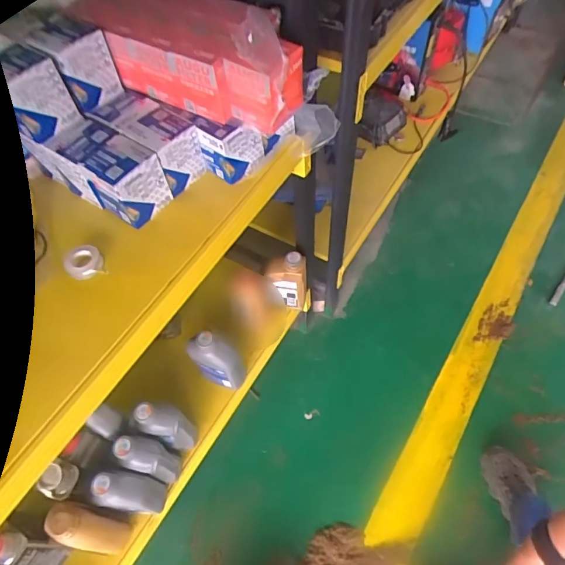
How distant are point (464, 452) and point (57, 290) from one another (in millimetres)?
1118

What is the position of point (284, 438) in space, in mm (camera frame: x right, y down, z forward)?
(6, 440, 1244)

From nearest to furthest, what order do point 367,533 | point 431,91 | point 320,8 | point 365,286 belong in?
point 320,8
point 367,533
point 365,286
point 431,91

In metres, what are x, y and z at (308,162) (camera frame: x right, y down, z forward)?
(0.050, -0.233, 0.852)

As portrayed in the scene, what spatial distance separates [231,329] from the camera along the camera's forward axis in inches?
44.05

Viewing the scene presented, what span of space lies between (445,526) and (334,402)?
42.1 centimetres

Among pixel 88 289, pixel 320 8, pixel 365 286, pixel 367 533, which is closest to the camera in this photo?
pixel 88 289

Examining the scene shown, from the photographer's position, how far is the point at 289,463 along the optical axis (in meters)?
1.207

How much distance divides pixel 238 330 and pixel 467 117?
1382mm

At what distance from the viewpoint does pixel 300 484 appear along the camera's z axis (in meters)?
1.182

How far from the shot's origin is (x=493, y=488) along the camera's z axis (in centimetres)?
112.0

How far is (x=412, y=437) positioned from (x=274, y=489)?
42.1 centimetres

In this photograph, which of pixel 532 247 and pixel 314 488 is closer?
pixel 314 488

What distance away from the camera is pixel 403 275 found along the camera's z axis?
1519mm

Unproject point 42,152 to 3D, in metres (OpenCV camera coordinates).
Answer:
(-0.376, -0.203, 0.691)

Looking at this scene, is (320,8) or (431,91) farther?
(431,91)

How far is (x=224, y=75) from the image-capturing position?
0.611 meters

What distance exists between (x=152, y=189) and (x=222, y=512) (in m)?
0.865

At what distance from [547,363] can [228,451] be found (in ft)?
3.168

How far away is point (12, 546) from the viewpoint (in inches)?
29.75

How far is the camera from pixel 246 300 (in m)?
1.083

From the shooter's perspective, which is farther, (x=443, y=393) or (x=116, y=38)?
(x=443, y=393)

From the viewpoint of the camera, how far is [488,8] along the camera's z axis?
5.161 feet
